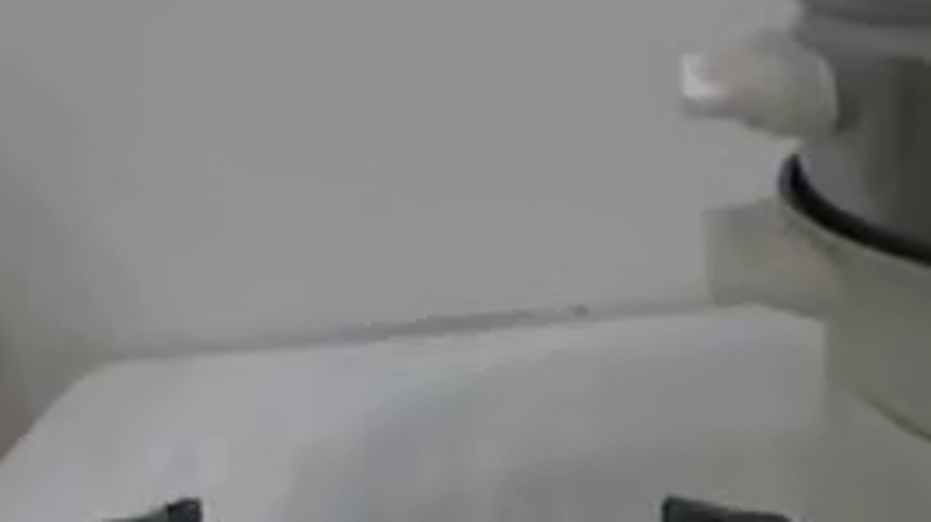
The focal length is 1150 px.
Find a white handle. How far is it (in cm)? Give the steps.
Pixel: (764, 82)
Edges: (684, 85), (834, 85)
Size in pixels = 834 − 684 = 150 px
True size ≈ 4.5 cm
Distance from the camera = focal length × true size / size in pixels = 1150 × 4.5 / 150 = 34.5 cm
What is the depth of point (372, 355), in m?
0.695
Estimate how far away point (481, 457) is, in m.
0.552
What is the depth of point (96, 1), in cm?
68.5
